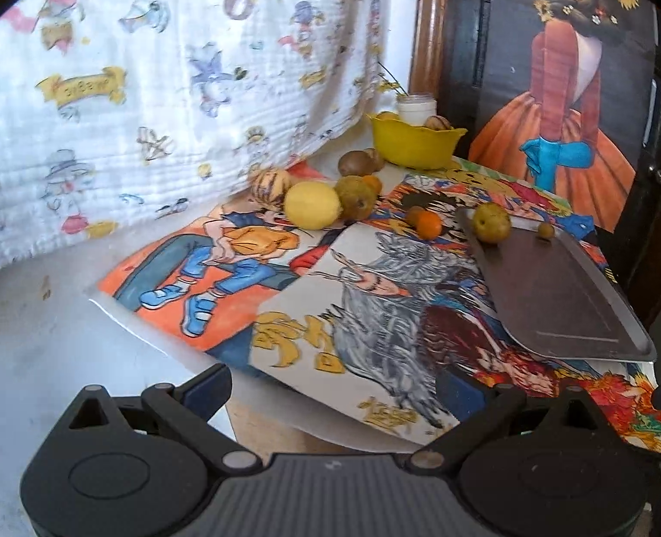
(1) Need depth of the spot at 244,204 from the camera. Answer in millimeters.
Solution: Its depth is about 392 millimeters.
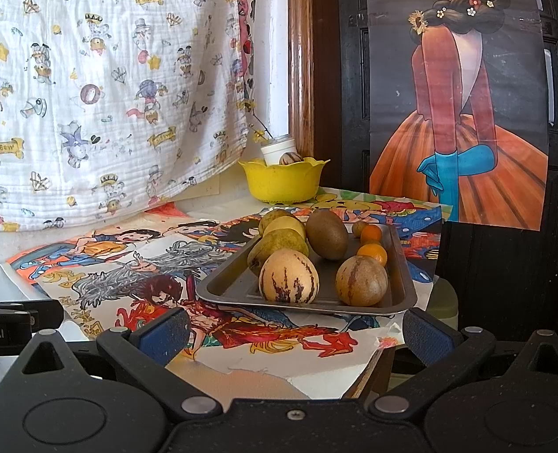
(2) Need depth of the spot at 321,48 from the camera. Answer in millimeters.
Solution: Its depth is about 874 millimeters.
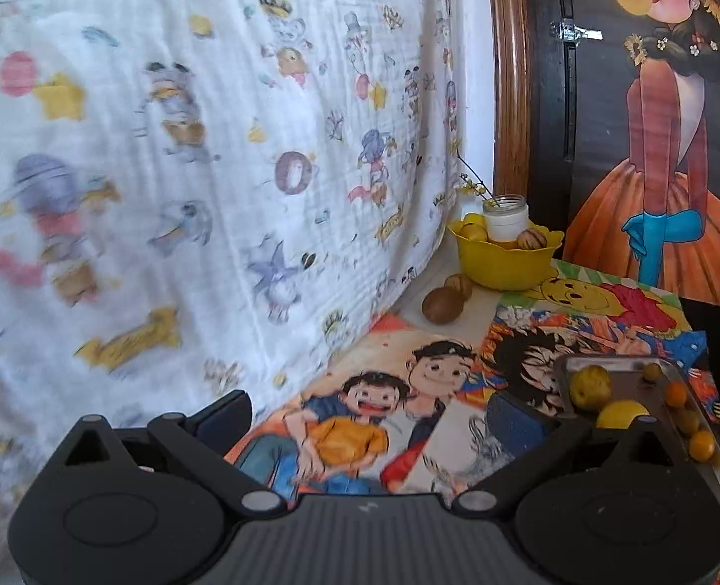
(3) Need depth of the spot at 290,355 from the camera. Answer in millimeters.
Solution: Its depth is about 309 millimeters.
